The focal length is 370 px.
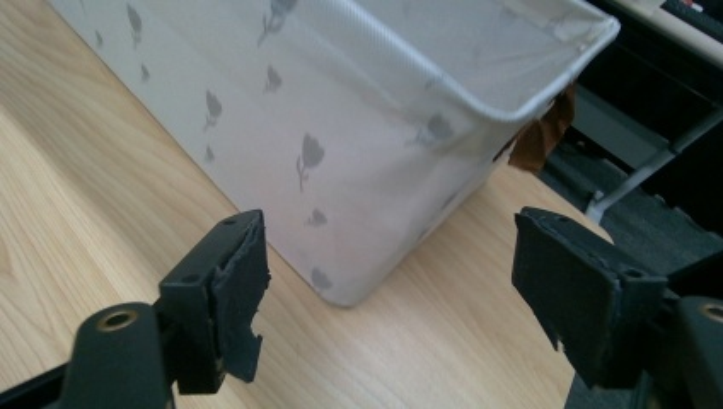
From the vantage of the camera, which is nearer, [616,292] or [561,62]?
[616,292]

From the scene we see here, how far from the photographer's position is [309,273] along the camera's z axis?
271 mm

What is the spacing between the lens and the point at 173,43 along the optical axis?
0.827ft

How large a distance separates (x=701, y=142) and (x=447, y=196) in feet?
7.131

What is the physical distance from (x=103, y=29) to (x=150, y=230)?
19.0 centimetres

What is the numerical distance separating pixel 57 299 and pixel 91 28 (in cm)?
25.0

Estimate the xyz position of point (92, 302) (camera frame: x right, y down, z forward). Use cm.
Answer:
(-16.9, 6.2, 23.2)

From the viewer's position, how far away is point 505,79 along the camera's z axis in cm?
39.5

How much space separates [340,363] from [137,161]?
229 mm

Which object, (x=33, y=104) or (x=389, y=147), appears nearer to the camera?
(x=389, y=147)

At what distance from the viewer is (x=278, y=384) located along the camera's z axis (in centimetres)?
23.9

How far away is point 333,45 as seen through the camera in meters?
0.166

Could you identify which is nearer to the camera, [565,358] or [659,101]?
[565,358]

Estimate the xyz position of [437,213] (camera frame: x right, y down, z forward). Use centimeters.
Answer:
(4.1, 0.5, 20.1)

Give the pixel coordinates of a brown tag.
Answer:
(546, 128)

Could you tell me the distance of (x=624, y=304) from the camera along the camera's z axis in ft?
0.211

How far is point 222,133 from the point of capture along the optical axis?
0.261 m

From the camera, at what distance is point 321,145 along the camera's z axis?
0.200m
